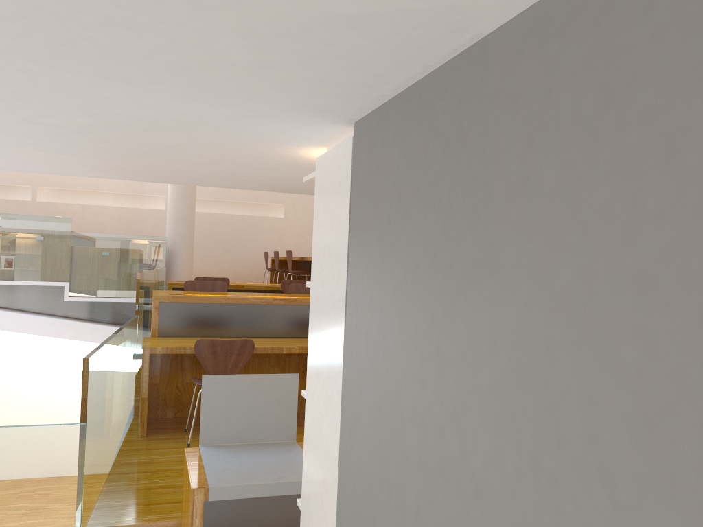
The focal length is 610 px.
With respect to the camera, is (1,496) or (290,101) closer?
(290,101)

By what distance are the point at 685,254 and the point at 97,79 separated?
108 cm

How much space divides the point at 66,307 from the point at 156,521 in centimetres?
534

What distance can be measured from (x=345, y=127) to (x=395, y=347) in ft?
2.03

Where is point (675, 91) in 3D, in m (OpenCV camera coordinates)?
(0.29, -0.16, 0.55)

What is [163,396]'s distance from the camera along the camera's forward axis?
15.0ft

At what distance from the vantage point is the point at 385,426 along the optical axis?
118 cm

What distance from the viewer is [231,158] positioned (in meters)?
2.03

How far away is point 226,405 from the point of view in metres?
2.85

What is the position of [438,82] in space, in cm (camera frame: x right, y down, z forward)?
(15, -30, 102)

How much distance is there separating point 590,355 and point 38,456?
2.53 meters

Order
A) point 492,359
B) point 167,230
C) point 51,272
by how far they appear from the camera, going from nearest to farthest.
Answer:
point 492,359 → point 51,272 → point 167,230

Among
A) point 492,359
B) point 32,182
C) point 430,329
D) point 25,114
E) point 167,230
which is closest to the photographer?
point 492,359

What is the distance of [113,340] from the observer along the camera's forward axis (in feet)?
10.8

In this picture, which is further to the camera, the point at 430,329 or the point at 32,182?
the point at 32,182

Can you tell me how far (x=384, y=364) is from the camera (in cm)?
120

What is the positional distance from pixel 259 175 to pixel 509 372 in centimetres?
179

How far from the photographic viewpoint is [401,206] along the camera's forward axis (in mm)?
1148

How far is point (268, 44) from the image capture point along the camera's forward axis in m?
0.95

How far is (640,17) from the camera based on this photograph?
1.95ft

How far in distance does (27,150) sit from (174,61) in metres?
1.28

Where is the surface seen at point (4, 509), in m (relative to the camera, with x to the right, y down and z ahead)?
(-1.41, 1.00, 2.48)

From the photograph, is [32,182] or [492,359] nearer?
[492,359]
